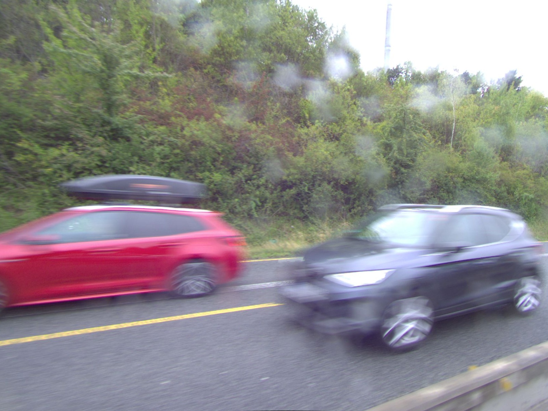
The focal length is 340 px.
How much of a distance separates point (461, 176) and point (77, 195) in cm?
2027

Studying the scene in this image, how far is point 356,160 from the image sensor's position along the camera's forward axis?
1706cm

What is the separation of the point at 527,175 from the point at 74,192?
92.1 ft

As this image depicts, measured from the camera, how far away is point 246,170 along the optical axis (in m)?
13.9

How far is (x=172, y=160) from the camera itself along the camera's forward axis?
487 inches

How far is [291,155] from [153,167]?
22.5 feet

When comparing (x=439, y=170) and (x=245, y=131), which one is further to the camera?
(x=439, y=170)

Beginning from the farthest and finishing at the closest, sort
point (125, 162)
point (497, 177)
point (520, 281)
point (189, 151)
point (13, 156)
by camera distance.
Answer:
point (497, 177)
point (189, 151)
point (125, 162)
point (13, 156)
point (520, 281)

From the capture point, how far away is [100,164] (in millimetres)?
11083

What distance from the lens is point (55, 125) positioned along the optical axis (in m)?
10.8

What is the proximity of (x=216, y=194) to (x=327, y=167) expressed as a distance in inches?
407

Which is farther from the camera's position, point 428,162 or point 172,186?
point 428,162

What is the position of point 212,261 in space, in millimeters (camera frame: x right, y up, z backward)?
(-996, -868, -5477)

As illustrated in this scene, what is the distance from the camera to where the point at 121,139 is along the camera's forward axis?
1159cm

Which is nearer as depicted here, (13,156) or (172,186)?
(13,156)

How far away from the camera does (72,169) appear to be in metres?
11.7

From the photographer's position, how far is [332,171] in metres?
15.4

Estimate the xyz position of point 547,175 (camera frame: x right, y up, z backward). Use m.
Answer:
(22.47, 2.37, -26.92)

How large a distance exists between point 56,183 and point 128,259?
749 centimetres

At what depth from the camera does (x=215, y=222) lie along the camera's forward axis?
580cm

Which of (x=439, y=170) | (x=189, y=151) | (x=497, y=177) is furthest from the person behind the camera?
(x=497, y=177)

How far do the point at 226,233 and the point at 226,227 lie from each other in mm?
93

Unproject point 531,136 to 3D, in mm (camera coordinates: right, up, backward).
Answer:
(24660, 6337, -31427)
